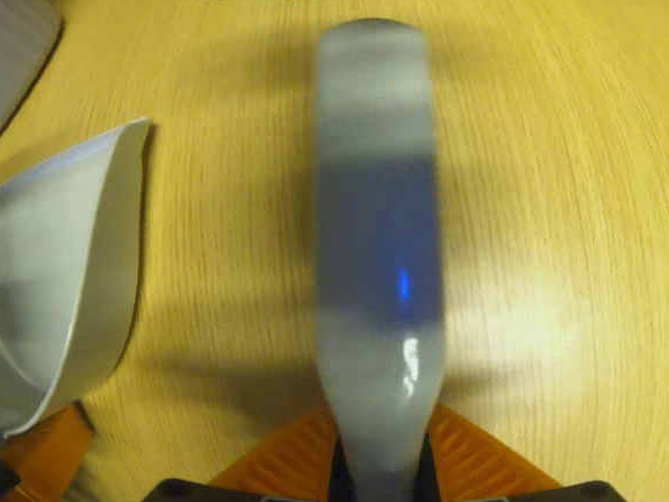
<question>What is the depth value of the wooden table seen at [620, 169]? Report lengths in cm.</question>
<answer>Roughly 12.4 cm.</answer>
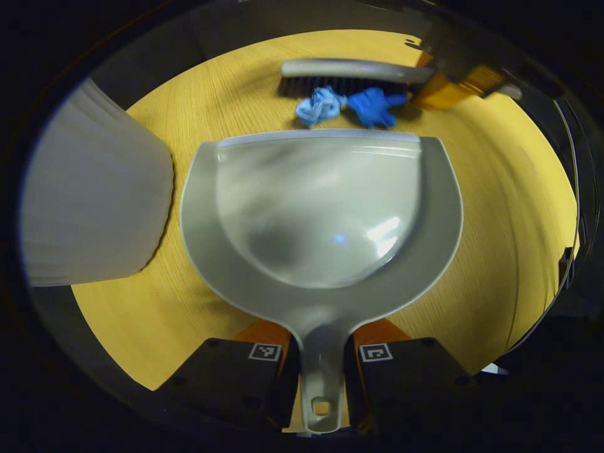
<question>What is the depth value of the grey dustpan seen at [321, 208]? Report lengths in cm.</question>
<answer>Roughly 14.9 cm.</answer>
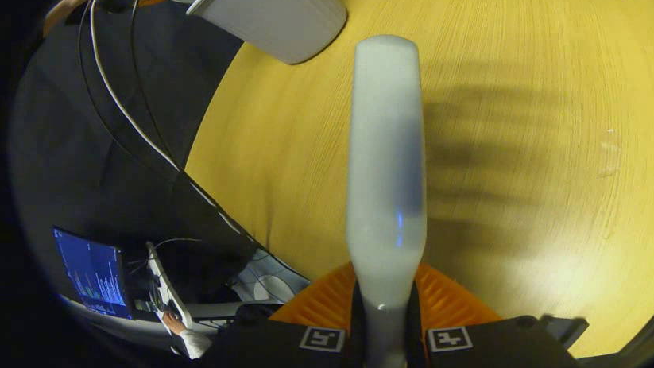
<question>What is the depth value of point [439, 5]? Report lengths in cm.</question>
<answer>Roughly 26.2 cm.</answer>
